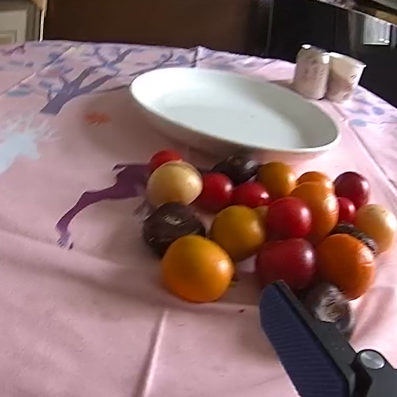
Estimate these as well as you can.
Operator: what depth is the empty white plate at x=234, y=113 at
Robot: It's roughly 458 mm from the lens.
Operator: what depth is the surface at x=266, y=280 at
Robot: It's roughly 207 mm from the lens.
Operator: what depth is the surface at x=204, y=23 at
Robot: It's roughly 1248 mm from the lens.
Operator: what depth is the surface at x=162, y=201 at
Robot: It's roughly 256 mm from the lens.
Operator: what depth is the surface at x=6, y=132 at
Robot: It's roughly 328 mm from the lens.
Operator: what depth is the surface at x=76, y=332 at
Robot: It's roughly 168 mm from the lens.
